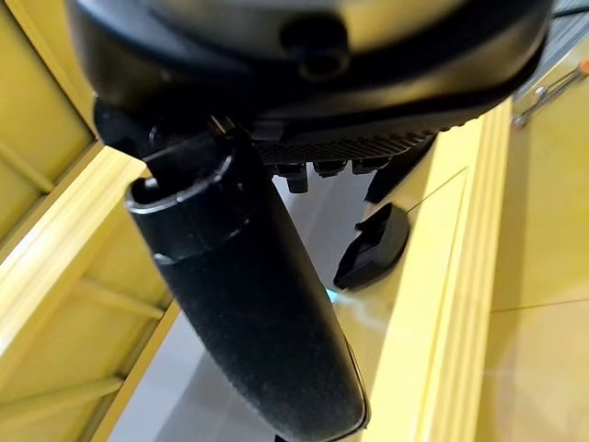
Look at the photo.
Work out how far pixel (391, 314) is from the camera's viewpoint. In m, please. 0.350 meters.
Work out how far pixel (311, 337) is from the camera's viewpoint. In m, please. 0.063 meters.
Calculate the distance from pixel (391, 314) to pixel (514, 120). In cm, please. 76.0 centimeters.
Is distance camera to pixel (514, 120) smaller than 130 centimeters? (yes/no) Yes.
